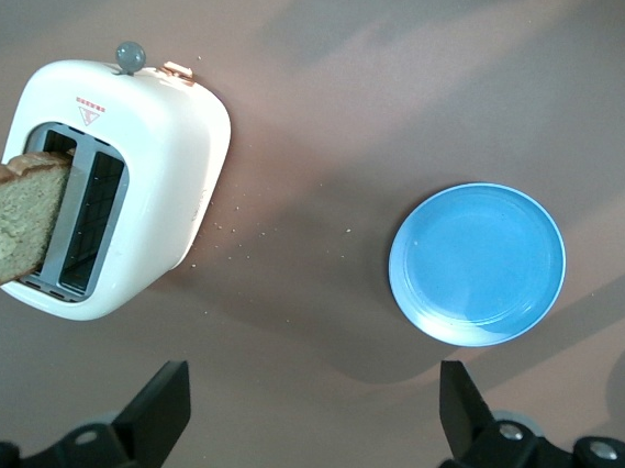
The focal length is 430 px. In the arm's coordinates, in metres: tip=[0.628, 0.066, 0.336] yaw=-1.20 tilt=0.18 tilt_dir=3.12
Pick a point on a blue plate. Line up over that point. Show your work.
Blue plate: pixel (477, 262)
Going straight down, the gripper lands at: (354, 186)
Gap right in the image ≈ 0.145 m
Gap up in the image ≈ -0.091 m
Image right, in the arm's axes = (cos(yaw), sin(yaw)) = (cos(-1.20), sin(-1.20)) = (0.362, -0.932)
Image up, in the arm's axes = (-sin(yaw), cos(yaw)) = (0.932, 0.362)
Move = gap right × image right + gap up × image up = 0.145 × (0.362, -0.932) + (-0.091) × (0.932, 0.362) = (-0.032, -0.168) m
New position = tip + move = (0.628, 0.066) + (-0.032, -0.168) = (0.596, -0.102) m
Distance to move = √((-0.032)² + (-0.168)²) = 0.171 m
Already lined up (within 0.02 m)? 0.171 ≥ 0.02, so no
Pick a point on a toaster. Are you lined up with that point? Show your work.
Toaster: pixel (154, 160)
Going straight down, the gripper lands at: (354, 186)
Gap right in the image ≈ -0.152 m
Gap up in the image ≈ 0.056 m
Image right, in the arm's axes = (cos(yaw), sin(yaw)) = (cos(-1.20), sin(-1.20)) = (0.362, -0.932)
Image up, in the arm's axes = (-sin(yaw), cos(yaw)) = (0.932, 0.362)
Move = gap right × image right + gap up × image up = -0.152 × (0.362, -0.932) + 0.056 × (0.932, 0.362) = (-0.003, 0.162) m
New position = tip + move = (0.628, 0.066) + (-0.003, 0.162) = (0.625, 0.228) m
Distance to move = √((-0.003)² + 0.162²) = 0.162 m
Lined up (within 0.02 m)? 0.162 ≥ 0.02, so no
